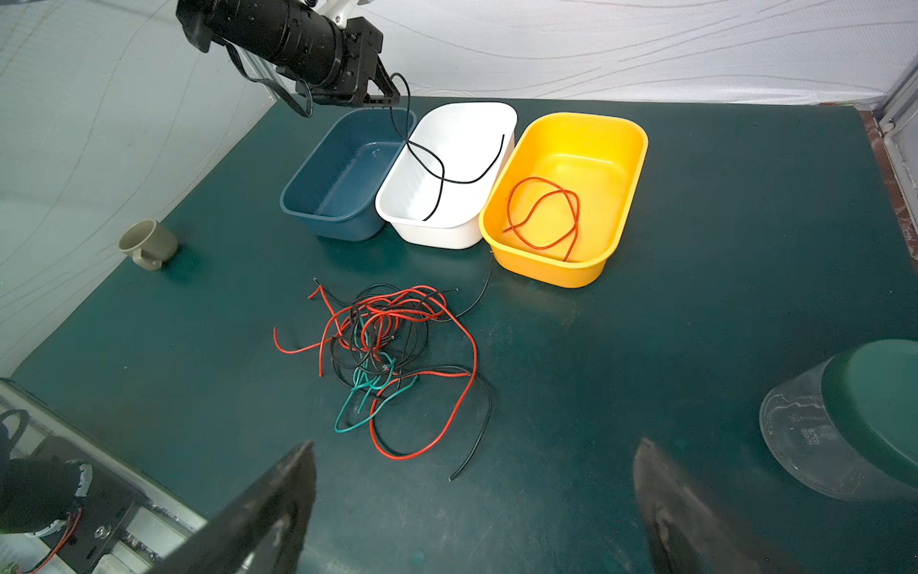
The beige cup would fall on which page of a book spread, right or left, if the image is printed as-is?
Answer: left
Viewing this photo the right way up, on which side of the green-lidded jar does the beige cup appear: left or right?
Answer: left
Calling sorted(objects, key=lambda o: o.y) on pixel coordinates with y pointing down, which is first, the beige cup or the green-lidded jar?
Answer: the beige cup
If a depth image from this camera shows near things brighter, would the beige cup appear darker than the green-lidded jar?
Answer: yes
